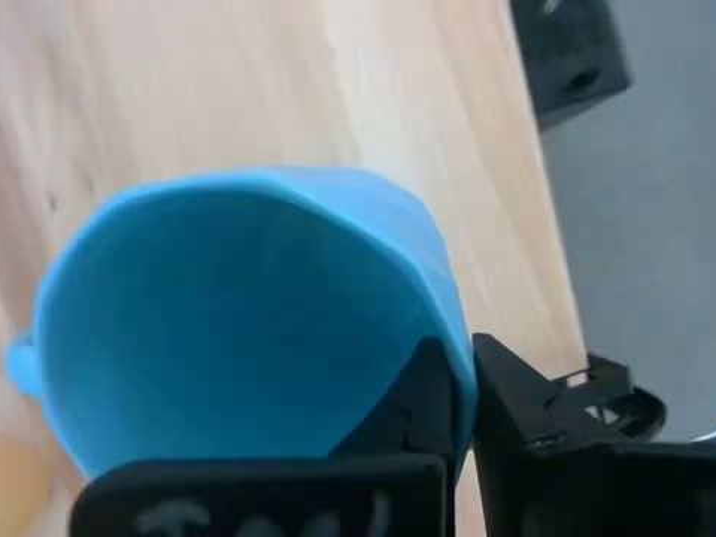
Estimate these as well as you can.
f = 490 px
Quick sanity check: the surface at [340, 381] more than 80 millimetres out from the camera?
Yes.
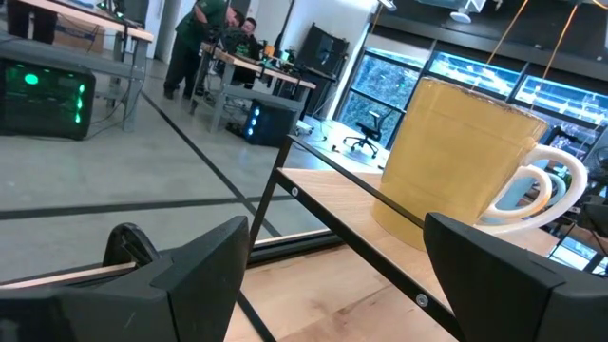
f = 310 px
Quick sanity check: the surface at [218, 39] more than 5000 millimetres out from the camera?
No.
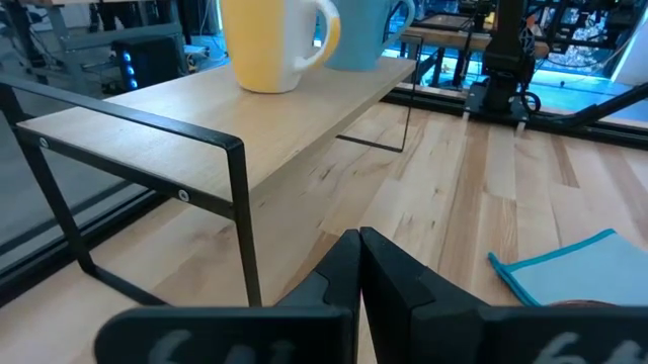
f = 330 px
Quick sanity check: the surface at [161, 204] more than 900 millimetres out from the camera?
No.
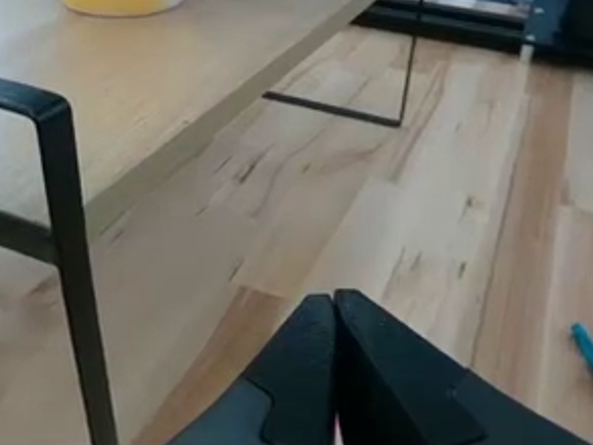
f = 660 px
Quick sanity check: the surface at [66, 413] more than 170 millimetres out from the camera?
Yes.
